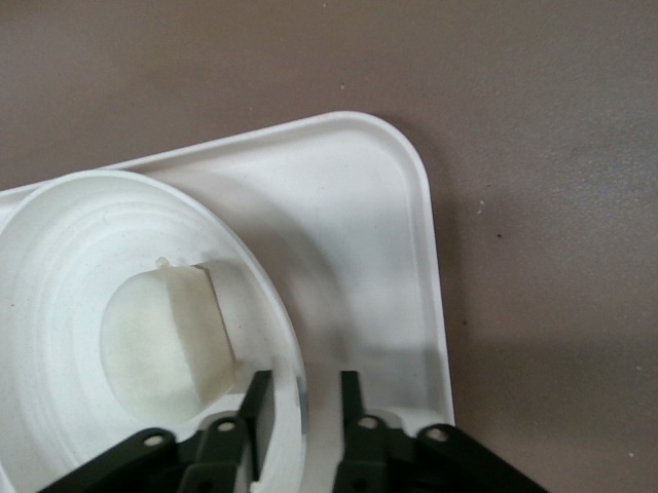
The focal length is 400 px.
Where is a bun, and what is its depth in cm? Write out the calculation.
Location: (166, 339)
Opposite edges: (141, 273), (186, 419)
Span in the image = sqrt((186 - 141)^2 + (419 - 273)^2) = 153 px
Actual span: about 6.1 cm
Distance = focal length * actual span / span in the image = 400 * 6.1 / 153 = 15.9 cm
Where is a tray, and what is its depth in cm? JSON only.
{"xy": [349, 204], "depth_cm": 16.1}
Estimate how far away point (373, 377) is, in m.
0.165
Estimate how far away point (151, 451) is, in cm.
10.4
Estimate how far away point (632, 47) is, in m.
0.130
